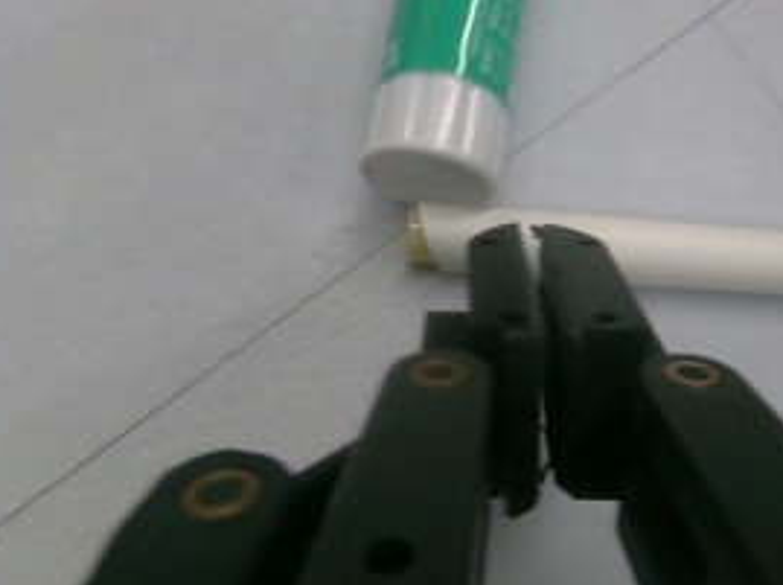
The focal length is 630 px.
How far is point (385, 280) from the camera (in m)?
0.121
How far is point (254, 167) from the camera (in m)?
0.121
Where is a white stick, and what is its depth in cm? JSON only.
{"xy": [688, 257], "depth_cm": 12.6}
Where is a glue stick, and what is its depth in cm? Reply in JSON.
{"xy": [432, 161], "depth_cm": 10.5}
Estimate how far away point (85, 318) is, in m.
0.112
